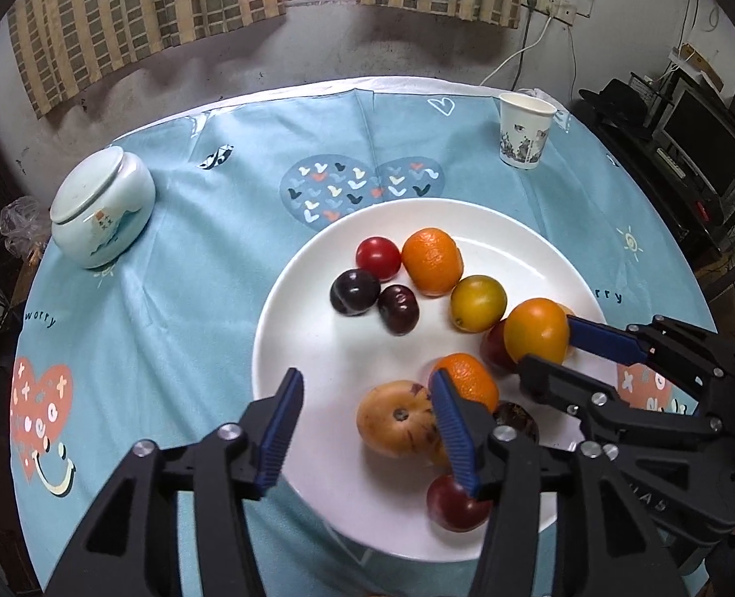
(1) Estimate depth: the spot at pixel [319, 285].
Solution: 8.2 inches
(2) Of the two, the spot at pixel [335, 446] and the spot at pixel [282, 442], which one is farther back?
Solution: the spot at pixel [335, 446]
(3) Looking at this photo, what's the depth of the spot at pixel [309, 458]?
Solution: 6.0 inches
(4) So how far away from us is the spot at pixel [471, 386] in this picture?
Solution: 6.0 inches
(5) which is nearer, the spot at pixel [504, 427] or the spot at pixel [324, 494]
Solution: the spot at pixel [504, 427]
